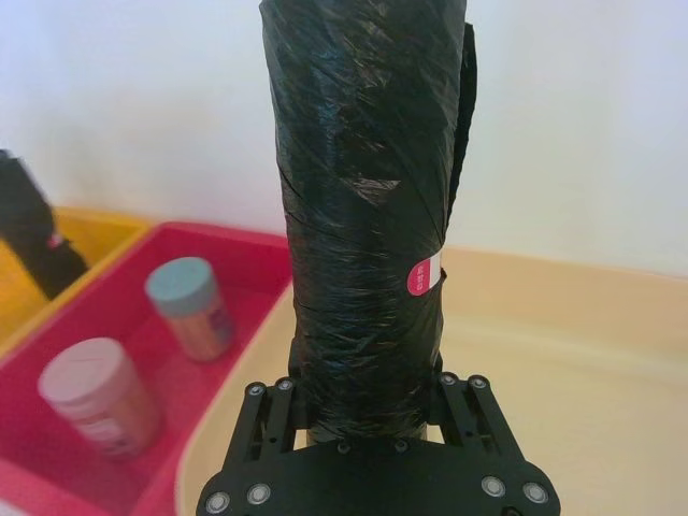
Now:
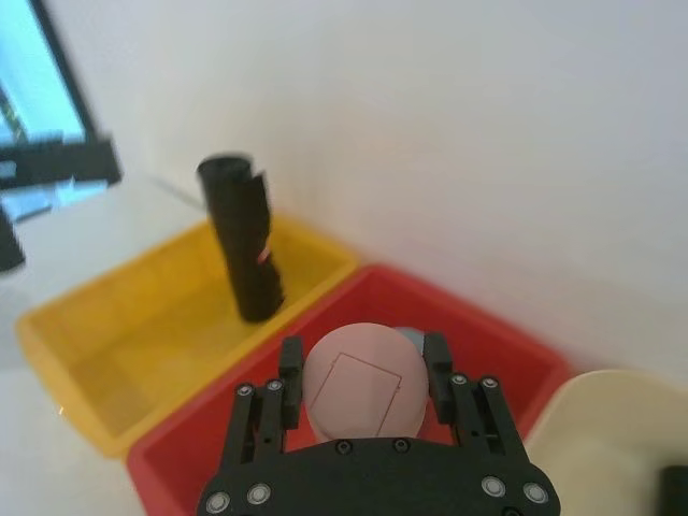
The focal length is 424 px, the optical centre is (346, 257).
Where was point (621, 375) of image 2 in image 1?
hidden
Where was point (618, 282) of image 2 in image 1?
hidden
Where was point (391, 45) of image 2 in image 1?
[143, 60]
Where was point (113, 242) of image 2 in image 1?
out of view
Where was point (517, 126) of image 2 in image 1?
[249, 101]
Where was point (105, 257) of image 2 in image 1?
out of view
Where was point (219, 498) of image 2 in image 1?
on the gripper
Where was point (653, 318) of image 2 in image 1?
hidden
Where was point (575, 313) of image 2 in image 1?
hidden
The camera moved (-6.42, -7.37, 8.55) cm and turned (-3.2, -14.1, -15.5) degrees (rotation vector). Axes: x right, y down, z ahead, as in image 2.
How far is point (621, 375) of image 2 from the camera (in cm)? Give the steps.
Match in image 1: hidden, so can't triangulate
Depth ≈ 25.4 cm
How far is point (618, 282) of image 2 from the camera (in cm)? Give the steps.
Match in image 1: hidden, so can't triangulate
Depth ≈ 27.3 cm
